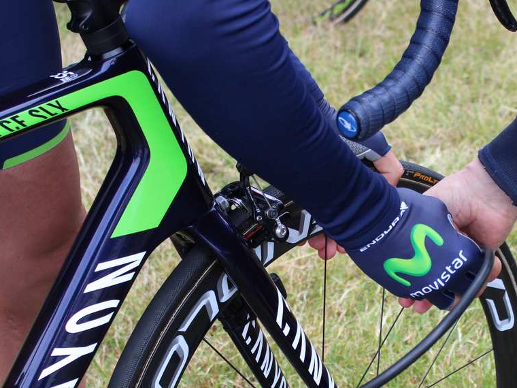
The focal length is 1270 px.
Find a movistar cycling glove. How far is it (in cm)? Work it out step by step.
Pixel: (421, 252)
Opposite edges: (341, 245), (474, 270)
Size in the image = sqrt((474 - 341)**2 + (270 - 245)**2) = 135 px
Real size ~ 11.4 cm
Distance from the camera = focal length * real size / size in the image = 1270 * 11.4 / 135 = 107.2 cm
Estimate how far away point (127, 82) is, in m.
1.010
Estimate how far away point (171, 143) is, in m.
1.049
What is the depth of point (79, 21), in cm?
100.7
